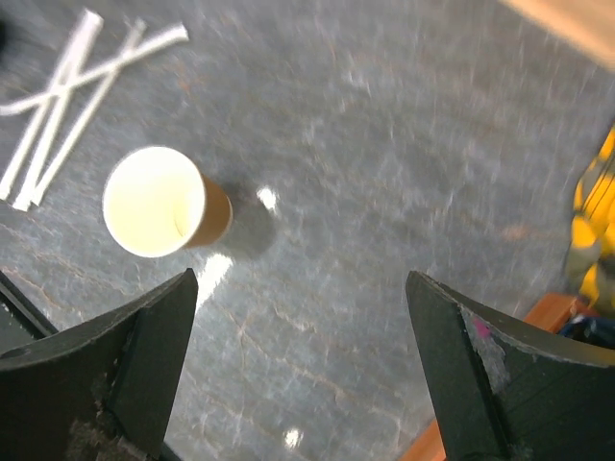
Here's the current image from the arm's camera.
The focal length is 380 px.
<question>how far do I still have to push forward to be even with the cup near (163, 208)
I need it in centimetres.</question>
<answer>about 17.0 cm</answer>
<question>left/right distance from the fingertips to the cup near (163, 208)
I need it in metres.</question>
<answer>left 0.133 m</answer>
